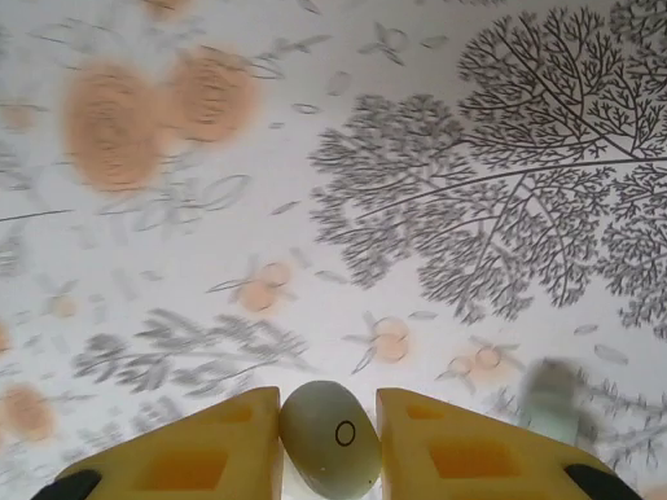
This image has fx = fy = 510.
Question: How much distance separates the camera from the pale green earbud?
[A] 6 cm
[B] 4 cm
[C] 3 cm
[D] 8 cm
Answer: D

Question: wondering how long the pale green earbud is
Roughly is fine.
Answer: 2 cm

